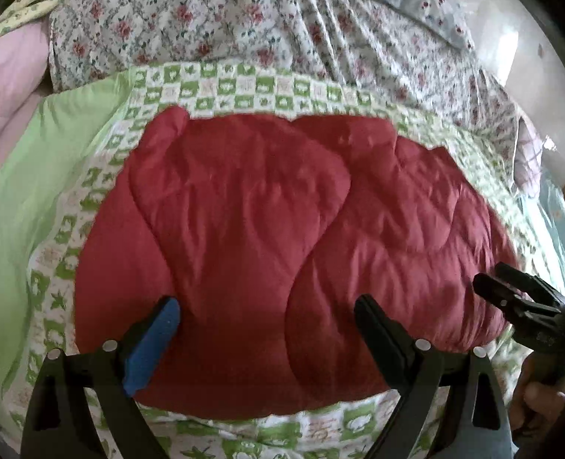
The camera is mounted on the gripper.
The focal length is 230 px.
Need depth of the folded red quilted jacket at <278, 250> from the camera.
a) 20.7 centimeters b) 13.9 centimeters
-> b
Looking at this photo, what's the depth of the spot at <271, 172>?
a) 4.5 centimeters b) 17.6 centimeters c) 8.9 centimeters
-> b
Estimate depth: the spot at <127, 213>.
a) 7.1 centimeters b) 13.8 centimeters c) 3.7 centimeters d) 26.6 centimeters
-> b
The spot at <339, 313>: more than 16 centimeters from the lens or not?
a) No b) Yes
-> a
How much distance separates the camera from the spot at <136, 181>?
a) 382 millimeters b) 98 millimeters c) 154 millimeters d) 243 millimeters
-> c
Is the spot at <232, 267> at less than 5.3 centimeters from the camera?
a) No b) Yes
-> a
